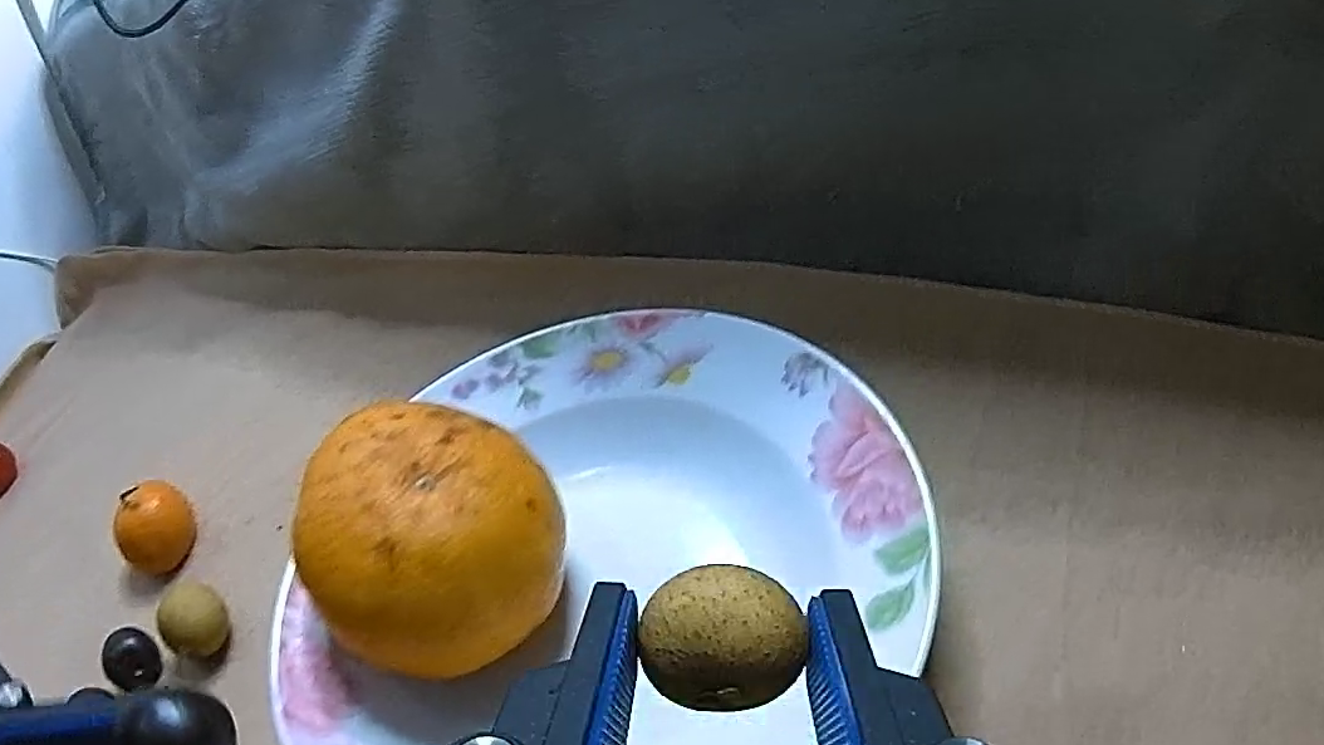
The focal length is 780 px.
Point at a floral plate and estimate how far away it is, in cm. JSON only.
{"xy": [690, 440], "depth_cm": 22.8}
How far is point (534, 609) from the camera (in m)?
0.183
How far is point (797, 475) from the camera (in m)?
0.207
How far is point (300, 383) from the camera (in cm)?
30.9
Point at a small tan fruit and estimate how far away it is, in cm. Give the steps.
Position in the image: (717, 632)
Edges: (722, 564), (722, 710)
Apparent span = 710 - 564 = 146 px
Physical span ≈ 2.3 cm
Distance from the camera = focal length * physical span / apparent span = 780 * 2.3 / 146 = 12.3 cm
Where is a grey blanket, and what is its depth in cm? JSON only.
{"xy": [1122, 25], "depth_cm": 16.4}
